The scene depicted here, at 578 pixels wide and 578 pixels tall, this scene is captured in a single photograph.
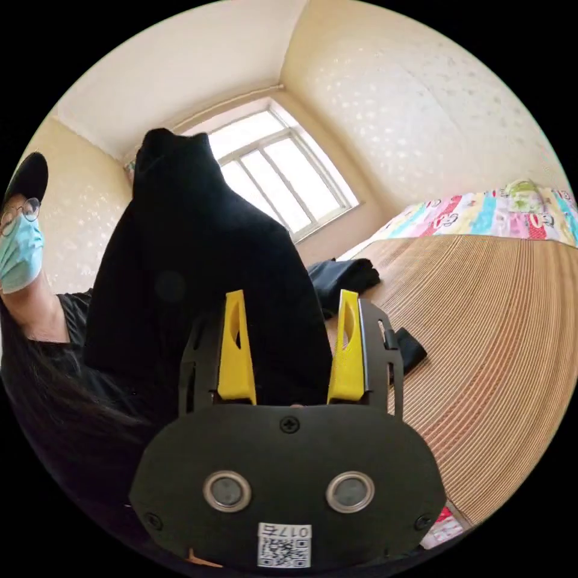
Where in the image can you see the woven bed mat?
(493, 336)

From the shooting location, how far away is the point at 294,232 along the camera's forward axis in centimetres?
200.3

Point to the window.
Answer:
(283, 174)

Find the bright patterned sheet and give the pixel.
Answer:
(482,217)

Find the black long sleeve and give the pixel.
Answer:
[199,270]
